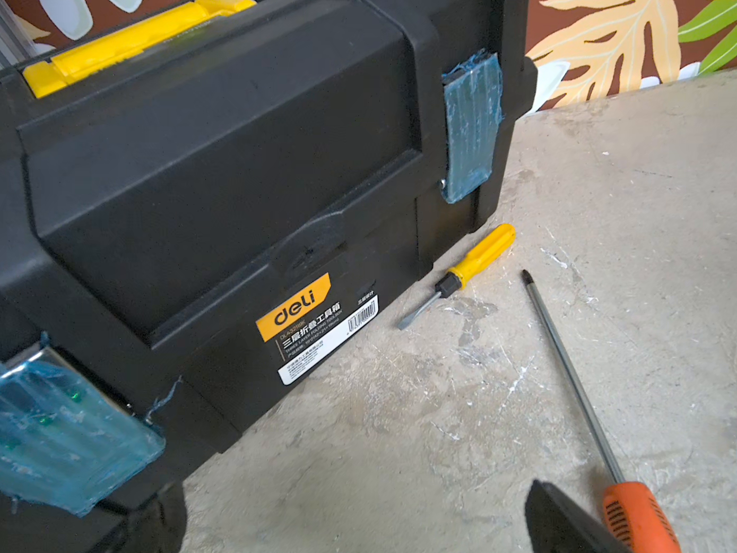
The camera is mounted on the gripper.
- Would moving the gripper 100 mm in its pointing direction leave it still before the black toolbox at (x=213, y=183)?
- no
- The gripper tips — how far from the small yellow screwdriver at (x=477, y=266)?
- 218 mm from the fingertips.
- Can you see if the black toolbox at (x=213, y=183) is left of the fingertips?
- yes
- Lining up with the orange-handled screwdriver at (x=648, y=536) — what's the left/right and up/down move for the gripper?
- 125 mm to the right and 66 mm down to line up with the orange-handled screwdriver at (x=648, y=536).
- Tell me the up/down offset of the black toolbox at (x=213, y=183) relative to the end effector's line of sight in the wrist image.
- Just 64 mm up.
